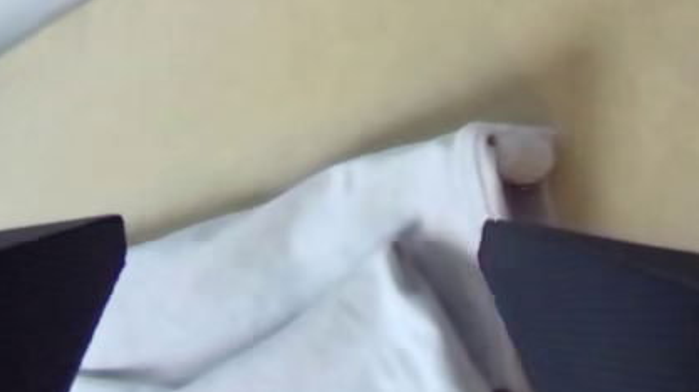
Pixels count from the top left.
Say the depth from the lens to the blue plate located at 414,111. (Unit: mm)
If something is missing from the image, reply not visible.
not visible
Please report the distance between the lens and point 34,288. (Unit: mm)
74 millimeters.
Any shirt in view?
Yes.
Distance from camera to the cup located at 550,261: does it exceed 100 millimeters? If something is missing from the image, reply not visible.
not visible
